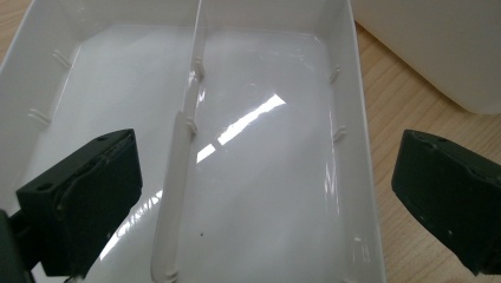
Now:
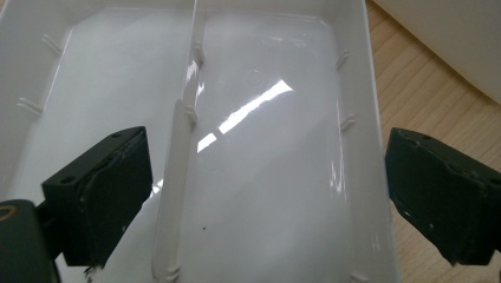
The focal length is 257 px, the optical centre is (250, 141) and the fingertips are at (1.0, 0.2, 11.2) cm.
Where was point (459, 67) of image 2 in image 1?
[429, 77]
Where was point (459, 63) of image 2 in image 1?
[428, 72]
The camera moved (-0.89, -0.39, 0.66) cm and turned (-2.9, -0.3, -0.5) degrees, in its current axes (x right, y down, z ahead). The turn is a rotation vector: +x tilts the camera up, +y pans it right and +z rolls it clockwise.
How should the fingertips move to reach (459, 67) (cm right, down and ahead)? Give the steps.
In image 1: (429, 77)
Lens distortion: small
With the camera's turn undone = (429, 77) rotated by (2.9, 0.3, 0.5) degrees = (434, 64)
Shift in x = 434 - 459 = -25 px
Pixels from centre = 434 - 250 = 184 px
Depth = (focal length * move right - pixels from centre * move ahead) / shift = (257 * (-0.89) - 184 * 0.66) / (-25) = (-228.73 - 121.44) / (-25) = -350.17 / (-25) = 14.0 cm
Right of the camera = (x - centre x) * depth / focal length = (459 - 250) * 14.0 / 257 = 11.4 cm
Down from the camera = (y - centre y) * depth / focal length = (67 - 141) * 14.0 / 257 = -4.0 cm
Offset = (right, down, depth) - fingertips = (11.4, -4.0, 14.0) - (1.0, 0.2, 11.2) = (10.4, -4.2, 2.8) cm
Between the fingers? no
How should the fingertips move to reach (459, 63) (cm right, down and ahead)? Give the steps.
In image 1: (428, 72)
Lens distortion: small
With the camera's turn undone = (428, 72) rotated by (2.9, 0.3, 0.5) degrees = (433, 59)
Shift in x = 433 - 459 = -26 px
Pixels from centre = 433 - 250 = 183 px
Depth = (focal length * move right - pixels from centre * move ahead) / shift = (257 * (-0.89) - 183 * 0.66) / (-26) = (-228.73 - 120.78) / (-26) = -349.51 / (-26) = 13.4 cm
Right of the camera ≈ 11.0 cm
Down from the camera ≈ -4.2 cm
Offset = (right, down, depth) - fingertips = (11.0, -4.2, 13.4) - (1.0, 0.2, 11.2) = (10.0, -4.4, 2.2) cm
Between the fingers? no
